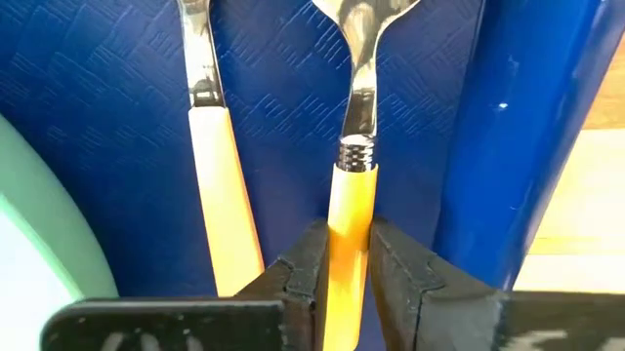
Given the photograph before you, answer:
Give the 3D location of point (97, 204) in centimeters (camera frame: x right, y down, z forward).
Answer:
(-7.8, 1.0, 11.1)

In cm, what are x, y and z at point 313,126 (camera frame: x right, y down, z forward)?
(-0.1, -1.5, 9.6)

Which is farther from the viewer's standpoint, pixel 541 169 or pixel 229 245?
pixel 229 245

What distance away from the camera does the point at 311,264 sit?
71mm

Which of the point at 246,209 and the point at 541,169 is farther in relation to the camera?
the point at 246,209

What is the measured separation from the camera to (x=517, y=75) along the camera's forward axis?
79 millimetres

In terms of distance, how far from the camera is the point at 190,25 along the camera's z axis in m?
0.081

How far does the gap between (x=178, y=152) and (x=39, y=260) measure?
44 millimetres

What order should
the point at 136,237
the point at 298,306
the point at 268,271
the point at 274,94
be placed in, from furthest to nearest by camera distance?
the point at 136,237 → the point at 274,94 → the point at 268,271 → the point at 298,306

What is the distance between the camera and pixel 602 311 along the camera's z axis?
0.035 meters

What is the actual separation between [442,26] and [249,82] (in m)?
0.054

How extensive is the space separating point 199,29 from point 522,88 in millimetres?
84

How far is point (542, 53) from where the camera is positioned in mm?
74

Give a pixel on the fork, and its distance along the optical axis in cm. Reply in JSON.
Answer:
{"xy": [210, 146], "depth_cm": 9.5}

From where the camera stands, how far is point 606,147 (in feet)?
0.325

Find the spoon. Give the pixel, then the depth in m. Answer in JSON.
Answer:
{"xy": [359, 88], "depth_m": 0.089}

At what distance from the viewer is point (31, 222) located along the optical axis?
0.072m

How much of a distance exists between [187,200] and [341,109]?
0.062 m

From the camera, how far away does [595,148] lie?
99mm
